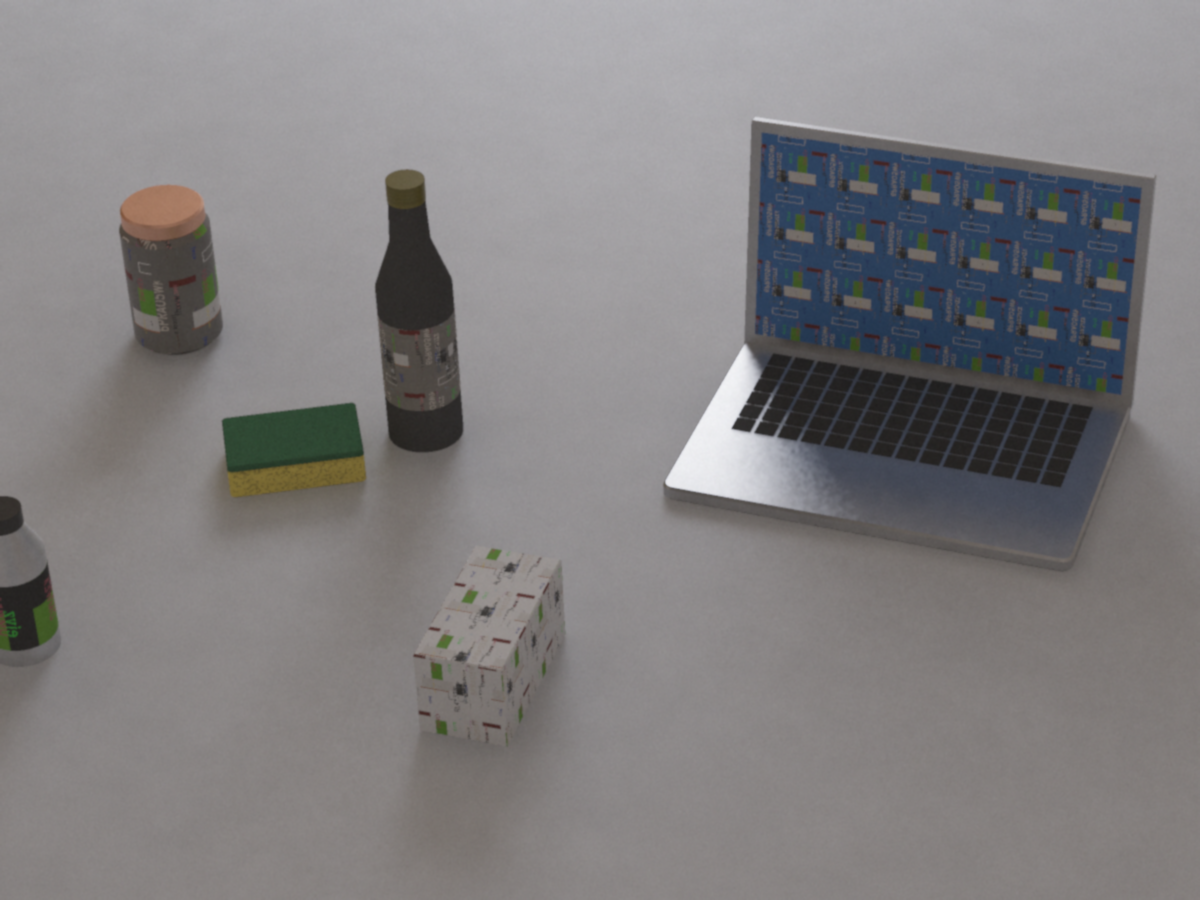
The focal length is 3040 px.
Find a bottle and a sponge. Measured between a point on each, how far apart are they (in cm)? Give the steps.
Bottle: pixel (417, 326), depth ~ 232.7 cm
Sponge: pixel (293, 450), depth ~ 235.1 cm
Offset in the image plane ~ 13.6 cm
Depth offset = 235.1 - 232.7 = 2.4 cm
Distance = sqrt(offset in the image plane**2 + depth offset**2) = sqrt(13.6**2 + 2.4**2) = 13.8 cm
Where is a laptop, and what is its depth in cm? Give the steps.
Position in the image: (928, 344)
Edge pixels: (881, 537), (953, 146)
Size in the image = sqrt((953 - 881)**2 + (537 - 146)**2) = 398 px
Real size ~ 31.4 cm
Distance from the camera = focal length * real size / size in the image = 3040 * 31.4 / 398 = 239.8 cm
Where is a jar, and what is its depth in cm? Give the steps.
Position in the image: (170, 269)
Edge pixels: (158, 185), (182, 353)
Size in the image = sqrt((182 - 158)**2 + (353 - 185)**2) = 170 px
Real size ~ 14.0 cm
Distance from the camera = focal length * real size / size in the image = 3040 * 14.0 / 170 = 250.4 cm
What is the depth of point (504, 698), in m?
2.079
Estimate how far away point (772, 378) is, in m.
2.439
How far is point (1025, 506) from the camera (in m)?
2.289
